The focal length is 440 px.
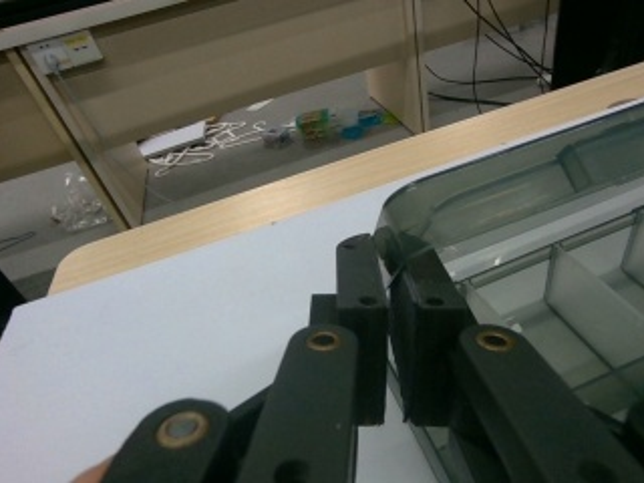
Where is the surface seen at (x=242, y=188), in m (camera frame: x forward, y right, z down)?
(1.712, -0.305, -0.207)

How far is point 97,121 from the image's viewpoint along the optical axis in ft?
4.576

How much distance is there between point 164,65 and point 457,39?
1.012 meters

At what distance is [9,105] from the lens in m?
1.287

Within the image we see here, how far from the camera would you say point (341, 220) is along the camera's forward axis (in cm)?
32.4

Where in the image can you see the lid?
[566,170]

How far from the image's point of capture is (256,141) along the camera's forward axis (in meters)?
2.022

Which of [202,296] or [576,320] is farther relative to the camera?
[202,296]

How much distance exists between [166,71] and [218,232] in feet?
3.837

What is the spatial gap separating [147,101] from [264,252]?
1.278 metres

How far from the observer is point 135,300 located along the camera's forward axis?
0.304 metres

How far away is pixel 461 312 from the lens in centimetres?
7.5

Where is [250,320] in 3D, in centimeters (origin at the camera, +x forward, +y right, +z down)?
(26.6, -4.3, 4.8)

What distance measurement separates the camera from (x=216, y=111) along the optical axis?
1486 millimetres

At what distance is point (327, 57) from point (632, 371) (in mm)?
1491

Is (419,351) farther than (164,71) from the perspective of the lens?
No

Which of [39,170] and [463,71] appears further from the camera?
[463,71]

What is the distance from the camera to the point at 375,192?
0.343m
